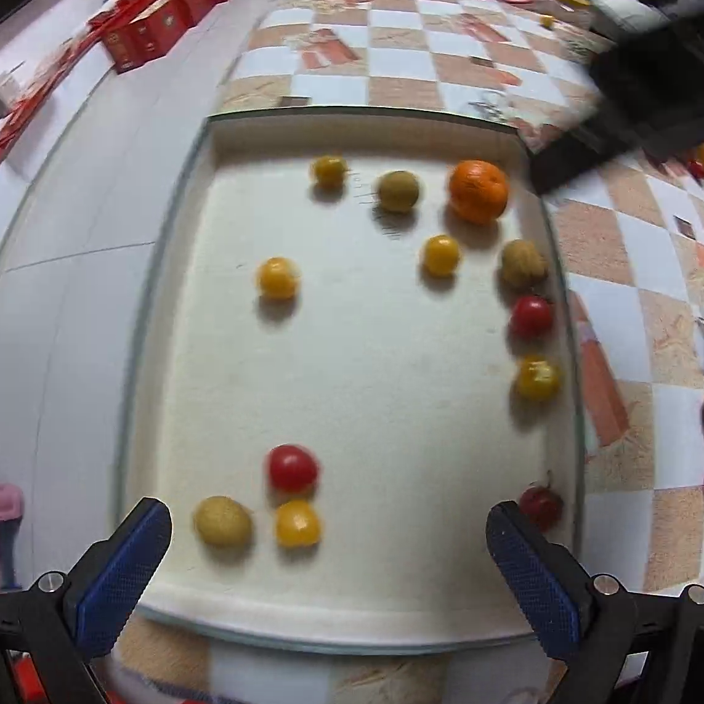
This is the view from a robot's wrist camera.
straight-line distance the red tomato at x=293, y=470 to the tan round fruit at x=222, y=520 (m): 0.039
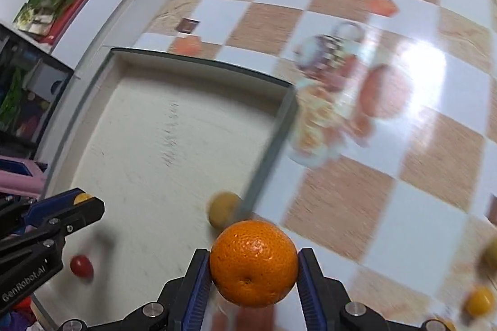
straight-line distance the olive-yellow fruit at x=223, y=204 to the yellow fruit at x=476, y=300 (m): 0.196
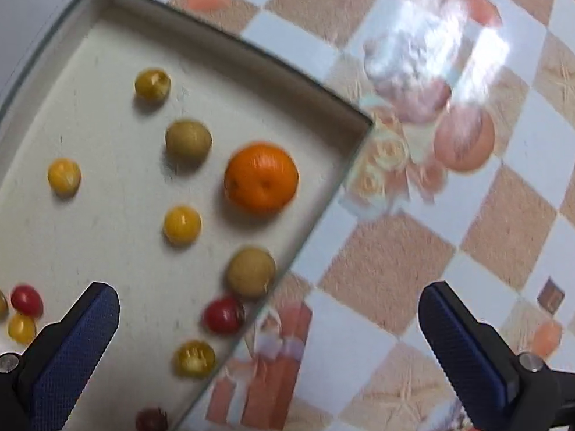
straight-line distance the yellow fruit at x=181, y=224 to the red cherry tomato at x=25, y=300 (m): 0.130
